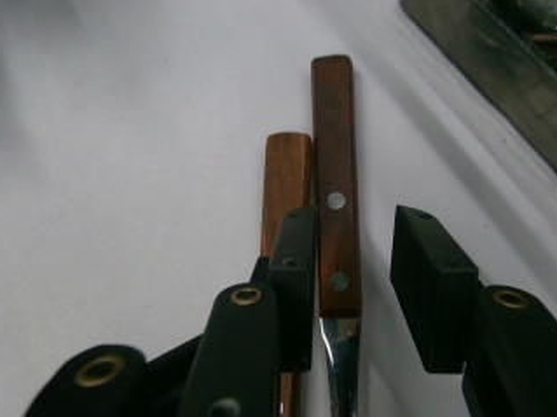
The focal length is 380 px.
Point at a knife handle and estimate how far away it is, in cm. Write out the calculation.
Position in the image: (339, 271)
Endpoints: (317, 187), (355, 186)
Size in pixels = sqrt((355 - 317)^2 + (187 - 186)^2) = 38 px
True size: about 1.3 cm
Depth = focal length * true size / size in pixels = 380 * 1.3 / 38 = 13.0 cm
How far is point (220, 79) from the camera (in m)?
0.161
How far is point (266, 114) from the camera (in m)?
0.153
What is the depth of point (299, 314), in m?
0.072
